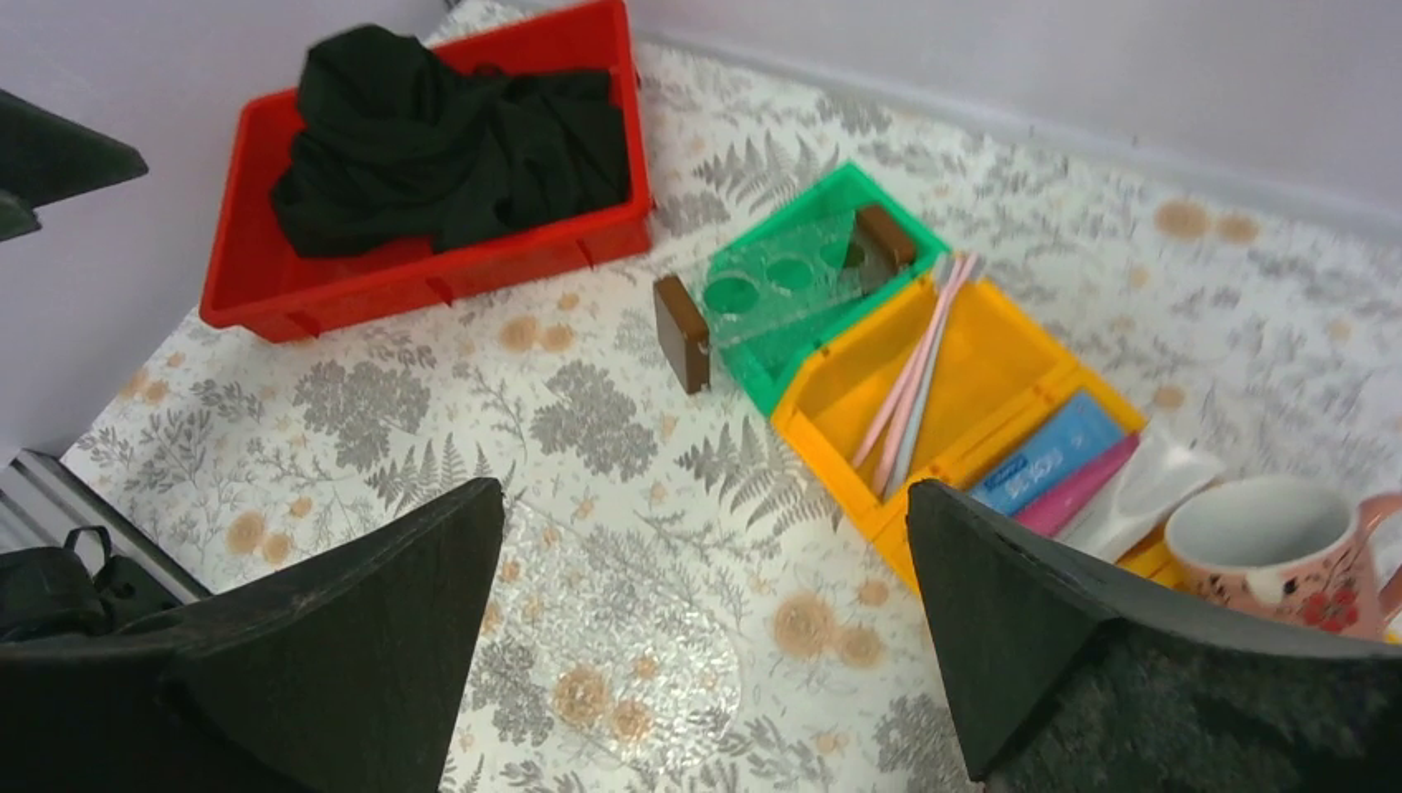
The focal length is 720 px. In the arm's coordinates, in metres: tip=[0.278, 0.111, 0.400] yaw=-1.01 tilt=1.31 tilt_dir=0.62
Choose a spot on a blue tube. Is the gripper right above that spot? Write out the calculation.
Blue tube: pixel (1078, 436)
Where the gripper would land: (827, 662)
Gap right in the image ≈ 0.175 m
Gap up in the image ≈ 0.130 m
Image right, in the arm's axes = (cos(yaw), sin(yaw)) = (cos(-1.01), sin(-1.01)) = (0.532, -0.847)
Image up, in the arm's axes = (-sin(yaw), cos(yaw)) = (0.847, 0.532)
Move = gap right × image right + gap up × image up = 0.175 × (0.532, -0.847) + 0.130 × (0.847, 0.532) = (0.203, -0.079) m
New position = tip + move = (0.278, 0.111) + (0.203, -0.079) = (0.481, 0.032) m
Distance to move = √(0.203² + (-0.079)²) = 0.218 m
Lined up (within 0.02 m)? 0.218 ≥ 0.02, so no
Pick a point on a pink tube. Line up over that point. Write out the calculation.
Pink tube: pixel (1049, 512)
Where the gripper would land: (827, 662)
Gap right in the image ≈ 0.147 m
Gap up in the image ≈ 0.080 m
Image right, in the arm's axes = (cos(yaw), sin(yaw)) = (cos(-1.01), sin(-1.01)) = (0.532, -0.847)
Image up, in the arm's axes = (-sin(yaw), cos(yaw)) = (0.847, 0.532)
Move = gap right × image right + gap up × image up = 0.147 × (0.532, -0.847) + 0.080 × (0.847, 0.532) = (0.146, -0.082) m
New position = tip + move = (0.278, 0.111) + (0.146, -0.082) = (0.424, 0.029) m
Distance to move = √(0.146² + (-0.082)²) = 0.167 m
Lined up before moving (within 0.02 m)? 0.167 ≥ 0.02, so no
